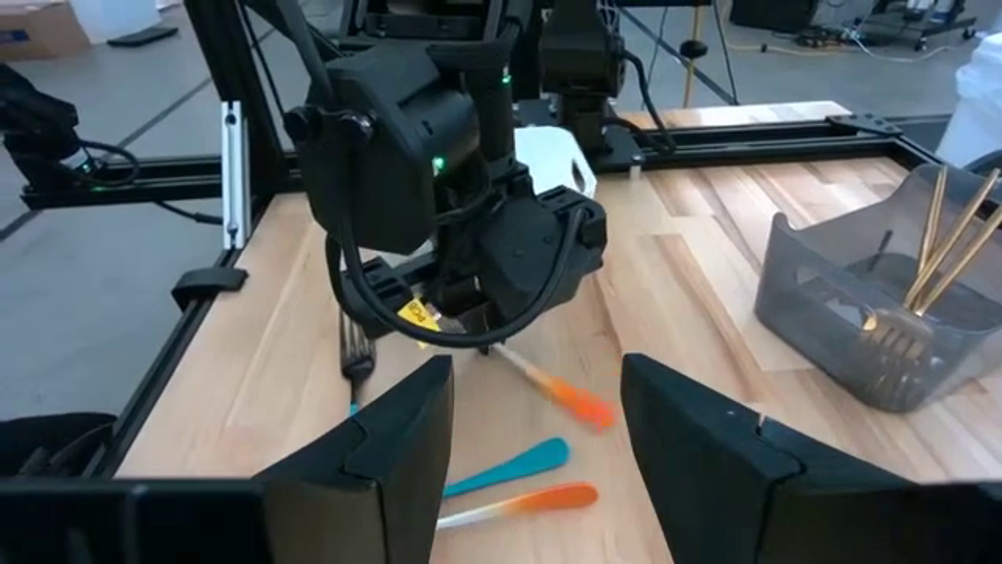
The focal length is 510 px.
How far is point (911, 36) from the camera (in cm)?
340.7
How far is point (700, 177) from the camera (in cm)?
57.1
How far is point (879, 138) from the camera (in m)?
0.590
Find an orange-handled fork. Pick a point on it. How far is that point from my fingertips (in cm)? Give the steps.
Where the fingertips would meet: pixel (546, 371), depth: about 10.9 cm
Orange-handled fork: pixel (551, 389), depth: about 34.8 cm
Ahead = object depth - fingertip depth = 34.8 - 10.9 = 23.9 cm
Right of the fingertips: about 2.7 cm
Down from the fingertips: about 5.3 cm
Distance = sqrt(ahead^2 + right^2 + down^2) = sqrt(23.9^2 + 2.7^2 + 5.3^2) = 24.6 cm
